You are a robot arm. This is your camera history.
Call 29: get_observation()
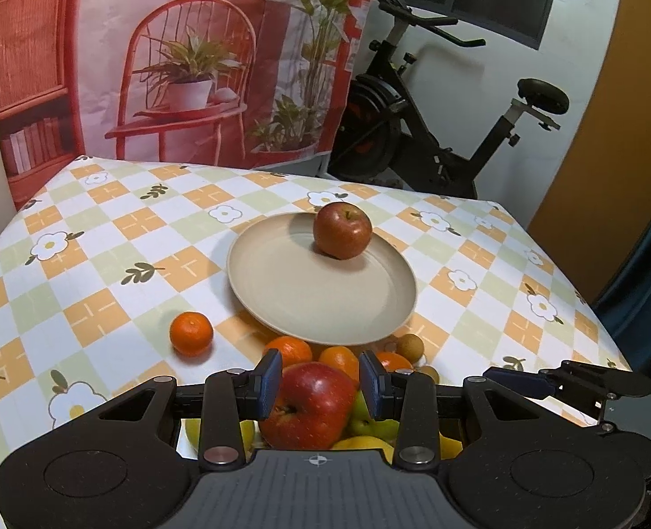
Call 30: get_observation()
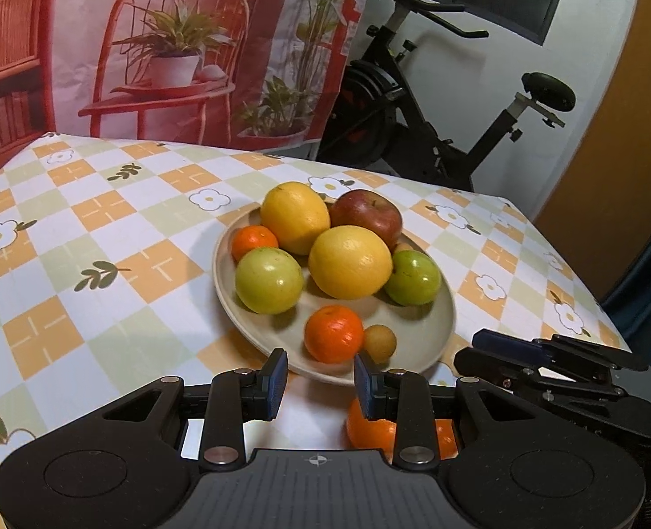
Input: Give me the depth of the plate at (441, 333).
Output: 0.242 metres.
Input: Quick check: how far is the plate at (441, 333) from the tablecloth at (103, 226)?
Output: 0.308 metres.
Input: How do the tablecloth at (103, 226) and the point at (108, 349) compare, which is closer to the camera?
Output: The point at (108, 349).
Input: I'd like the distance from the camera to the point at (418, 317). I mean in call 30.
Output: 0.270 metres.
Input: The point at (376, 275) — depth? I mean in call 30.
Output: 0.242 metres.
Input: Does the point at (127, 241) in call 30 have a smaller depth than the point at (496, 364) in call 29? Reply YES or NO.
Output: YES.
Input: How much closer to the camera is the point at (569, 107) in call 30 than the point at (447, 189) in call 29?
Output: 0.481 metres.
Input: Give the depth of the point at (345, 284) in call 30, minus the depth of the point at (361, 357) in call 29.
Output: 0.093 metres.
